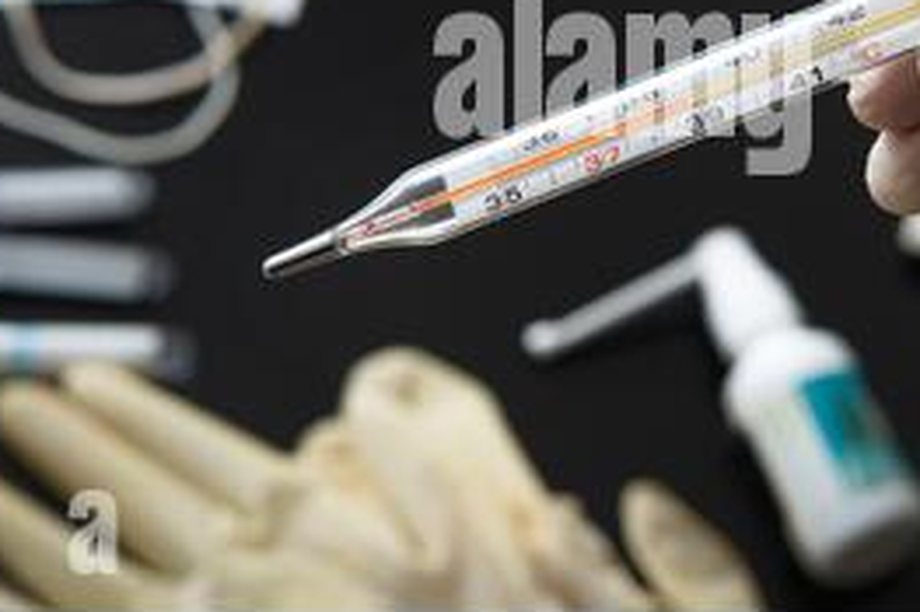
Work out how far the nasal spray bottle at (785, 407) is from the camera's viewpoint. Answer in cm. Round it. 64 cm
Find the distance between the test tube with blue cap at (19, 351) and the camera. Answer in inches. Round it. 26 in
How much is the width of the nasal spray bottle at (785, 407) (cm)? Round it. 3 cm
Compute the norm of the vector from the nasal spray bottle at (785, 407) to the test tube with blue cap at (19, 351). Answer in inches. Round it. 8 in
